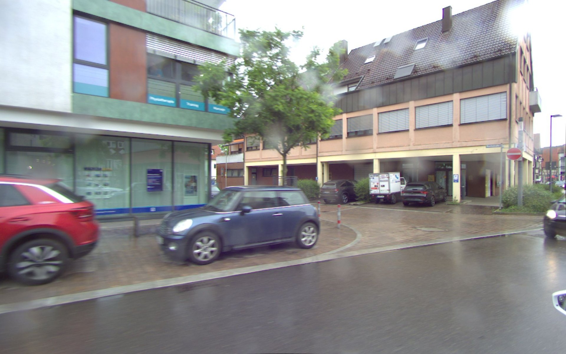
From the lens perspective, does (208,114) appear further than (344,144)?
No

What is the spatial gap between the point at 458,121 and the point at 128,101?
60.4ft

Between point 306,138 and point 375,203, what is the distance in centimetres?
1139

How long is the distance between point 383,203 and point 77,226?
17.3 metres

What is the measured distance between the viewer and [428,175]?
2414 cm

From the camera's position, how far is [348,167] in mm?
28381

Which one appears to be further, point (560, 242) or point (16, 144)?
point (16, 144)

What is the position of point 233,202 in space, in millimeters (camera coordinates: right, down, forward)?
(-1028, 450, 5779)

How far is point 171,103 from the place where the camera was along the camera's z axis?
10.5 meters

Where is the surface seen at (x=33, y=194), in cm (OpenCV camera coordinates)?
(-375, 22, 432)

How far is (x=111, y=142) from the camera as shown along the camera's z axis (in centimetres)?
1078

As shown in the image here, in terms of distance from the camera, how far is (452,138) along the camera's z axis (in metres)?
18.5

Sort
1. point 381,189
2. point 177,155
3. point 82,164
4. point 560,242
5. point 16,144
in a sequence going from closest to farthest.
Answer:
point 560,242 → point 16,144 → point 82,164 → point 177,155 → point 381,189

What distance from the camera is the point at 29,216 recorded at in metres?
4.17

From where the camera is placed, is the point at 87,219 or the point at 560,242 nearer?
the point at 87,219

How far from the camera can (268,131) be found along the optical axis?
10.6 m

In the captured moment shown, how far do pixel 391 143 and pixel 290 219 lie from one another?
17.0 meters

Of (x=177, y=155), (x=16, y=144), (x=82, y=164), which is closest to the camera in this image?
(x=16, y=144)

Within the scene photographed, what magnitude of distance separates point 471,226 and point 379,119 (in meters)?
13.4

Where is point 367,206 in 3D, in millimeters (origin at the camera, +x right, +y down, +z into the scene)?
(5126, 1637, 18139)

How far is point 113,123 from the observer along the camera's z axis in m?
9.42

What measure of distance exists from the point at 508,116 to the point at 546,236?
35.5ft

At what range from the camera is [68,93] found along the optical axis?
8517 millimetres
